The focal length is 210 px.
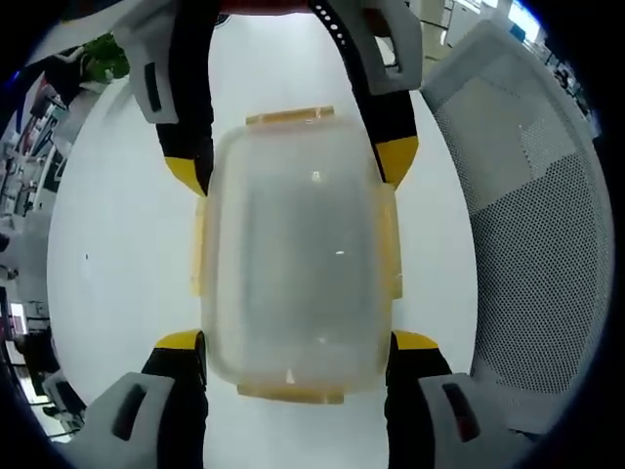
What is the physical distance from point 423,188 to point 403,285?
9.6 centimetres

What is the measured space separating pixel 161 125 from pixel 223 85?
264mm

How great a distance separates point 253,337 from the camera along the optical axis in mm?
128

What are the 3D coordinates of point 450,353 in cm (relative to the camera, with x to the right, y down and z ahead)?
(14.2, 11.4, 14.2)

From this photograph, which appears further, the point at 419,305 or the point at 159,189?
the point at 159,189

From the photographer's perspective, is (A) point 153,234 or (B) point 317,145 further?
(A) point 153,234

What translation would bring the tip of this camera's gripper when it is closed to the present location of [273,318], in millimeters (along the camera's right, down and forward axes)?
(-19, 4, 6)

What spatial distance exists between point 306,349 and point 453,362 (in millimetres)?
157

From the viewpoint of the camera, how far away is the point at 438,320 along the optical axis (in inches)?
5.96

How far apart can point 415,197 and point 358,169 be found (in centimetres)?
7.8

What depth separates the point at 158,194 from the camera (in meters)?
0.217

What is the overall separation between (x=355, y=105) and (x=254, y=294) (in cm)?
22.7

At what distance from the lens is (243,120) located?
0.718 feet

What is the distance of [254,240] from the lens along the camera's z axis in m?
0.140

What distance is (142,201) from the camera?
0.221 m

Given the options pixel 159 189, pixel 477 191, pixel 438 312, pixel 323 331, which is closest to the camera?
pixel 323 331

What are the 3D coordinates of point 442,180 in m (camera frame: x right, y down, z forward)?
(0.142, -0.059, 0.175)

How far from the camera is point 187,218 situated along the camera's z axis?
0.203m

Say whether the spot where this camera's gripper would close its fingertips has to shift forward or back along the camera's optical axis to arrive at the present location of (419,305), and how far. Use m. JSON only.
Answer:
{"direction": "forward", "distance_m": 0.033}

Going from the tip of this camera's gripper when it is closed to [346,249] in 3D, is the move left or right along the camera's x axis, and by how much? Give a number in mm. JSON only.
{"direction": "right", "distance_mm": 29}

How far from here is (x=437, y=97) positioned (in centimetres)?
19.1

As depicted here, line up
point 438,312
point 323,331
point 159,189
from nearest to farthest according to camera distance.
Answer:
point 323,331 < point 438,312 < point 159,189

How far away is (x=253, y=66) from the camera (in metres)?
0.244

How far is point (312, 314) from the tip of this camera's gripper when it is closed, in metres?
0.008

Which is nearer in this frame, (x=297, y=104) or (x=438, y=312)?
(x=438, y=312)

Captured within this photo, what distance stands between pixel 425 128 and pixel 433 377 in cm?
24.3

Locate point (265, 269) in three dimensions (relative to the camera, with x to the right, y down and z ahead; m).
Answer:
(-0.028, 0.022, 0.137)
